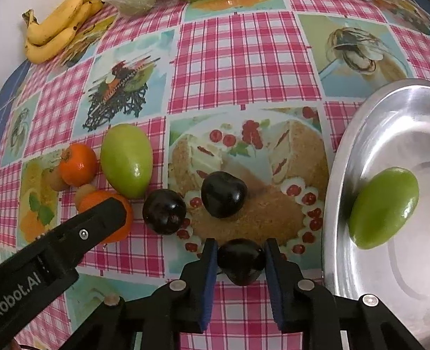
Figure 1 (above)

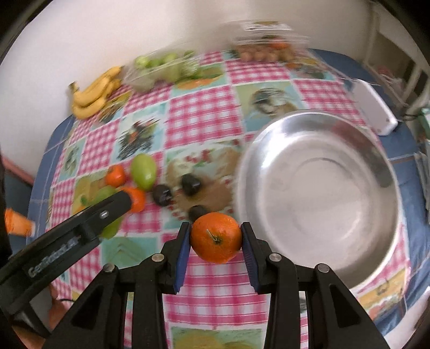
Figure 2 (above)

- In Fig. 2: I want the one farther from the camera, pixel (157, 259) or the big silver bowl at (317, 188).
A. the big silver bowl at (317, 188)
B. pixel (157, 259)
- A
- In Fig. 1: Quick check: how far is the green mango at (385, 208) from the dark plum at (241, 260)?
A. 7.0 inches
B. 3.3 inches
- B
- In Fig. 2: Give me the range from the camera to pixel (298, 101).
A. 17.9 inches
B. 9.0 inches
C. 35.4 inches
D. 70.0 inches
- B
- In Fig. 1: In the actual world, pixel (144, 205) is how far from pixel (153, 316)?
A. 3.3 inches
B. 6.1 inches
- A
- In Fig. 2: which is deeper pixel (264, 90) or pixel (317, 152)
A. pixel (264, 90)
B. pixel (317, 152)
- A
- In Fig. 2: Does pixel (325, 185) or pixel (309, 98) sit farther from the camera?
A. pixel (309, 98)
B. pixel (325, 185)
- A
